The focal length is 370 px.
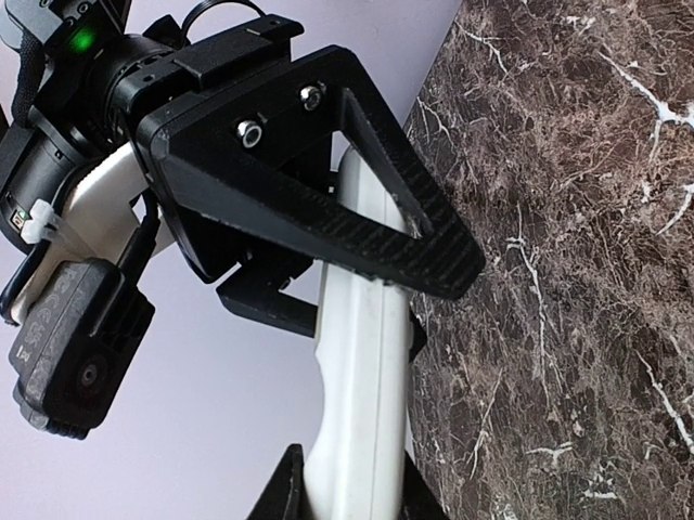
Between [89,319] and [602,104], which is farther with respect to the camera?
[602,104]

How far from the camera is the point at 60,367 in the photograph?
0.265ft

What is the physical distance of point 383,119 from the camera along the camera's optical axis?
9.3 centimetres

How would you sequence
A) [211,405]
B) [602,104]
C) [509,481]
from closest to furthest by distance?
[602,104] < [509,481] < [211,405]

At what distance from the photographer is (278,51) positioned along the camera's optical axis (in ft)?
0.309

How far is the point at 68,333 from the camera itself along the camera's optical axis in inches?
3.36

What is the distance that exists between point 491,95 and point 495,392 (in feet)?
1.261

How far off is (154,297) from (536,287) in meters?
0.657

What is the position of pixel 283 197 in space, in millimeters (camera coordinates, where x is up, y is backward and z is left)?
(14, -80, 12)

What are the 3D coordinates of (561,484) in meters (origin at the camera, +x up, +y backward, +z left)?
(-0.224, -0.279, -0.223)

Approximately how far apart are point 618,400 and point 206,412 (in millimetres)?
604

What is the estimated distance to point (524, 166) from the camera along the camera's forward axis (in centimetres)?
38.4

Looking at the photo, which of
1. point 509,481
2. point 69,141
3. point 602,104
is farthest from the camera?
point 509,481

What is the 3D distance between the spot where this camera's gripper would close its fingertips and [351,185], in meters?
0.076

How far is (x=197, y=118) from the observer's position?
0.252 ft

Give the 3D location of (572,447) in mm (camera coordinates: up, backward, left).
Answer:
(-180, -279, -226)

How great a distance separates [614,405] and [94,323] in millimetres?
362

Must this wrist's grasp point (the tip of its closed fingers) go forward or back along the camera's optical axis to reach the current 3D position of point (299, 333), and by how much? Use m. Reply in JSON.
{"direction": "forward", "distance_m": 0.052}

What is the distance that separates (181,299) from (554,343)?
0.639m

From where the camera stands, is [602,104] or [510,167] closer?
[602,104]

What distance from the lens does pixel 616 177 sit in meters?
0.258

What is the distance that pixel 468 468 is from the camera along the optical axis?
0.433 metres

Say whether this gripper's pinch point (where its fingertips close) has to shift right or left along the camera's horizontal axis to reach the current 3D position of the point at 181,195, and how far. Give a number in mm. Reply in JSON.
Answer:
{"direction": "left", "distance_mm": 43}

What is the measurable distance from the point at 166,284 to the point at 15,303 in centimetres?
66.3

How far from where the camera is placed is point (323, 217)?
3.13 inches

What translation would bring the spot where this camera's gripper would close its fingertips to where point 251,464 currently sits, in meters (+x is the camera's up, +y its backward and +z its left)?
(-0.292, -0.467, 0.151)

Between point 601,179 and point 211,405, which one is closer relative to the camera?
point 601,179
